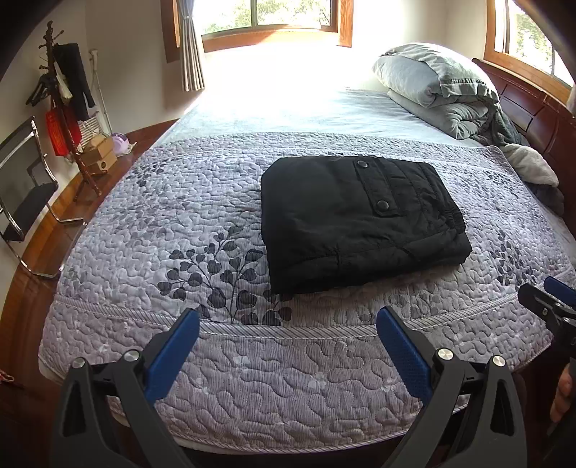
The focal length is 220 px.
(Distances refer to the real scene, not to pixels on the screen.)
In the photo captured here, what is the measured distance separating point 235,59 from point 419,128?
5.649ft

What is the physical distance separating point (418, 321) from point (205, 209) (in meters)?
0.406

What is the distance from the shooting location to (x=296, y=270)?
0.245 meters

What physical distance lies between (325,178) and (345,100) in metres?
1.026

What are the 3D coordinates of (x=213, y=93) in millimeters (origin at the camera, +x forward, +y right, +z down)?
(1705, -732, -1482)

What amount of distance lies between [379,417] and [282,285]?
0.664 feet

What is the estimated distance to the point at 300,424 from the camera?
0.178 m

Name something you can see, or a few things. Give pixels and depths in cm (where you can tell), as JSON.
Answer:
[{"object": "black pants", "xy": [360, 220], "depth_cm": 27.9}, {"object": "rolled grey duvet", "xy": [439, 90], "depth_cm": 66.7}, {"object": "coat stand", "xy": [50, 59]}, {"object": "grey quilted bedspread", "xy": [202, 223], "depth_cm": 36.6}, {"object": "wooden headboard", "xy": [533, 108]}, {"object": "metal chair", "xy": [22, 187]}]

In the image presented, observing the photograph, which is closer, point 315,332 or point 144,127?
point 315,332

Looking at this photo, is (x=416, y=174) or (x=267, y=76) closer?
(x=416, y=174)

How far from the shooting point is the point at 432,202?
0.296 m

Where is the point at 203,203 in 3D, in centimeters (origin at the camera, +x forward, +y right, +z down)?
(39.8, -16.2, -7.7)

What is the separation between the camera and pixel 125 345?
0.221m

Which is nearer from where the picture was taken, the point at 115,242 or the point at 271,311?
the point at 271,311

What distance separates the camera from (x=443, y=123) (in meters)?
0.759

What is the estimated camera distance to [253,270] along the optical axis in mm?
300

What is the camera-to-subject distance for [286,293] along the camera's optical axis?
280 mm

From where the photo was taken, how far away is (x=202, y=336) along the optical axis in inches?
9.62
